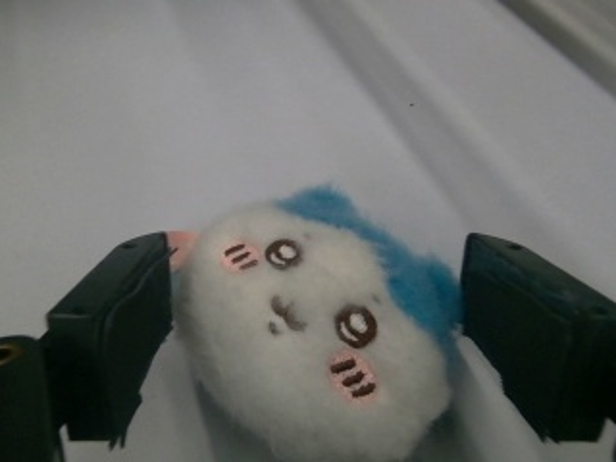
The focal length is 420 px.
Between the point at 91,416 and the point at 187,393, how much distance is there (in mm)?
48

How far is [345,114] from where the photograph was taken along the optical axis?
0.15 m

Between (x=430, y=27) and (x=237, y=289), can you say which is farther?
(x=430, y=27)

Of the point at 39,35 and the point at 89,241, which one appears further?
the point at 39,35

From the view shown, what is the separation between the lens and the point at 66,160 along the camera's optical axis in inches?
5.76

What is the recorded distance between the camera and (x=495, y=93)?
0.15 meters

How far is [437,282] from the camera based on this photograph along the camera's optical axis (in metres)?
0.09

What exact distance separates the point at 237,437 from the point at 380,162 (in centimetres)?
9.2

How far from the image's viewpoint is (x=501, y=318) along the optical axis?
79 millimetres

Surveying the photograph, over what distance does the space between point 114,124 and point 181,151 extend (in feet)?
0.10

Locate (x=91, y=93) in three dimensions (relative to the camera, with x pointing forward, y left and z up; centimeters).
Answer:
(16.3, 8.8, 5.6)

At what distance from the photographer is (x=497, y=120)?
5.78 inches

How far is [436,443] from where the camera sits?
0.10 metres

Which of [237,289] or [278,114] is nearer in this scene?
[237,289]

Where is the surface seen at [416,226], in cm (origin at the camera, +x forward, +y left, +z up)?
(12.8, -3.2, 0.1)

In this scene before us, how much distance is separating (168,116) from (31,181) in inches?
2.13

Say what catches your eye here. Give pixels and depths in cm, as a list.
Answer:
- plush toy [314, 326]: 8.0 cm

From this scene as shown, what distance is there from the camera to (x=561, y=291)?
6.8 centimetres
